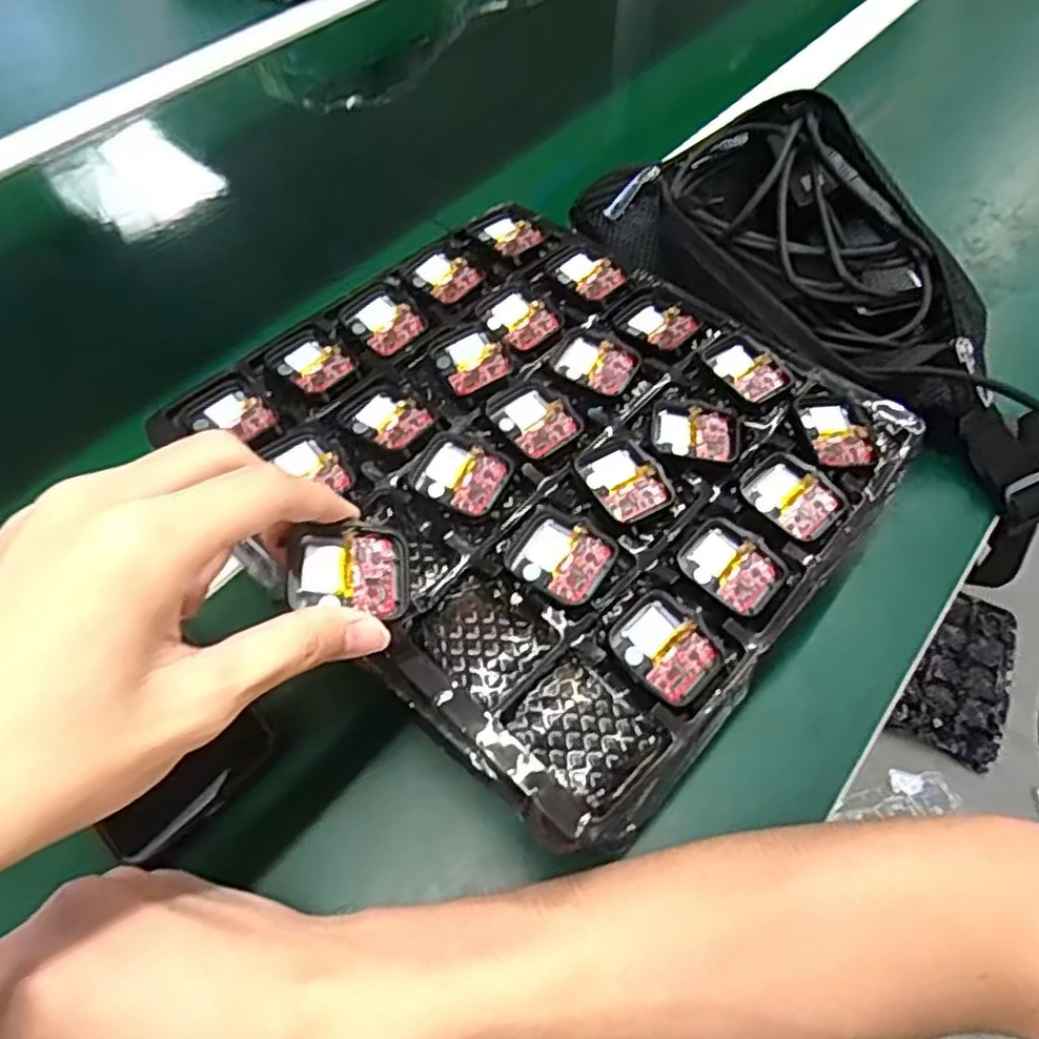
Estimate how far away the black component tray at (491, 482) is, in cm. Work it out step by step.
Opposite edges: (177, 398), (653, 820)
Real size ≈ 31.4 cm
Size in the image = √((653 − 177)² + (820 − 398)²) = 636 px
Focal length ≈ 750 px
Depth = focal length × real size ÷ size in the image = 750 × 31.4 ÷ 636 = 37.0 cm
